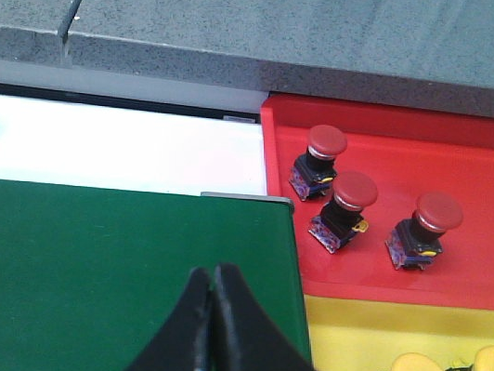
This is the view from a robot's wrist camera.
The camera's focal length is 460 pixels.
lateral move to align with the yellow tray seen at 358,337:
11.8 centimeters right.
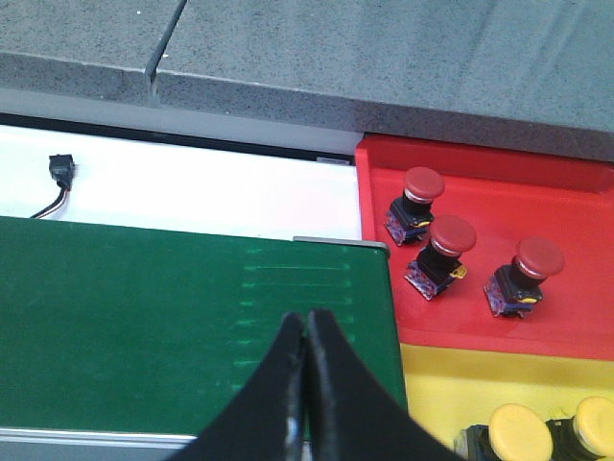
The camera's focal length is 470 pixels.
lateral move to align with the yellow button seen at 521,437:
12.5 centimeters right.
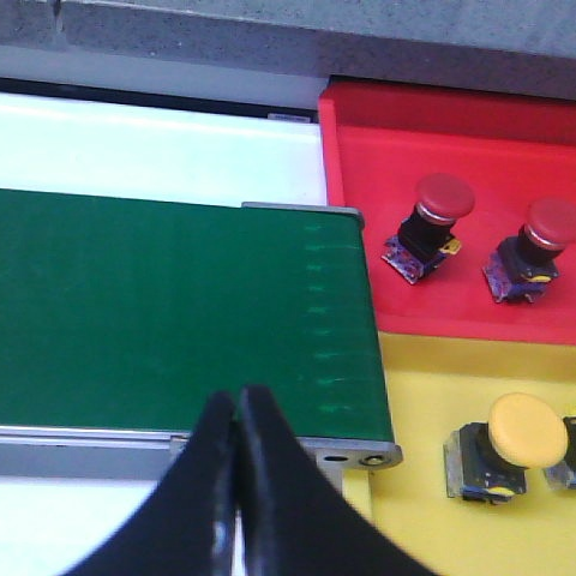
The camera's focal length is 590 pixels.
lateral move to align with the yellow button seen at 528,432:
13.7 centimeters right.
